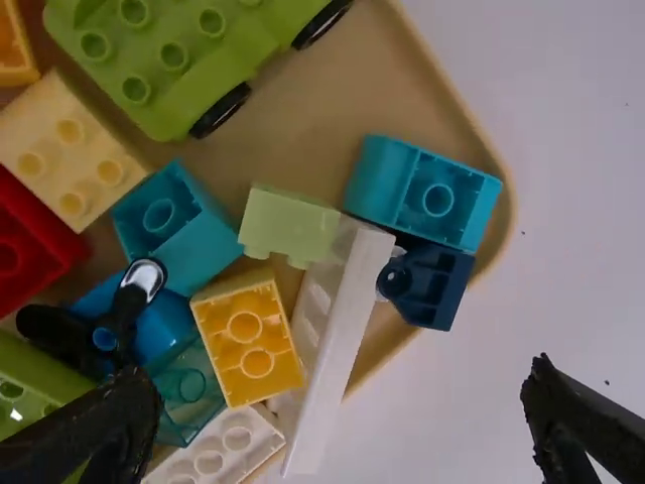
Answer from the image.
In the approach direction, what's the distance between the fingertips and the pale yellow block located at (56,148)? Give it in centimeters. Format: JSON
=> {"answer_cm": 5.8}
